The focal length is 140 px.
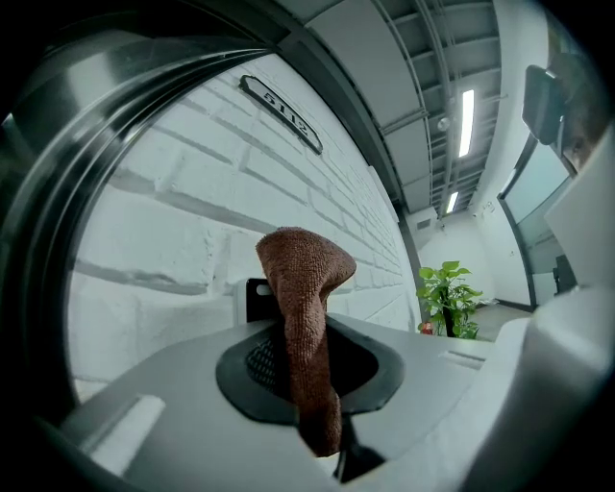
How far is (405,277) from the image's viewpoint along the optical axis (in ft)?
4.191

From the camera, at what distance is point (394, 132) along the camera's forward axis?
1.309 m

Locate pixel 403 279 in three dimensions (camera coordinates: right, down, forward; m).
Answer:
(0.764, 0.277, 1.021)

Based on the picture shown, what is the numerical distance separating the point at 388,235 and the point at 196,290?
1.109m

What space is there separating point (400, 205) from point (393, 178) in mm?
1121

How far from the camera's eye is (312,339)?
0.069 metres

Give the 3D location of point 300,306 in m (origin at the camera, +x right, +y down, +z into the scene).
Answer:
(-0.004, 0.033, 0.075)

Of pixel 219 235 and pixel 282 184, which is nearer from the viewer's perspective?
pixel 219 235

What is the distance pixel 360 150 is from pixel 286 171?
7.653 ft

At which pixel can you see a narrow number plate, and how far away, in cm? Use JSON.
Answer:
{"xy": [279, 113], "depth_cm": 23.8}

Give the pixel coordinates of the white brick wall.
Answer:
(174,192)

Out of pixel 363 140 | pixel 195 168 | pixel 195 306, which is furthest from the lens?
pixel 363 140

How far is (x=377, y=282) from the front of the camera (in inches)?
16.14

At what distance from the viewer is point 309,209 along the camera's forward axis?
0.758 feet

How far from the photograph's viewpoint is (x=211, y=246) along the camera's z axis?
101mm

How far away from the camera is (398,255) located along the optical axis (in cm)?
114.1

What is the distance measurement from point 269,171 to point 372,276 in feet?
1.204

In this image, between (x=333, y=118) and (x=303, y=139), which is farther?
(x=333, y=118)

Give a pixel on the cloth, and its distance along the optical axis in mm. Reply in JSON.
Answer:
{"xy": [303, 308], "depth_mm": 74}

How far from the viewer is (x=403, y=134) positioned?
131.6 centimetres

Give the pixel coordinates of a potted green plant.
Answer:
(448, 301)
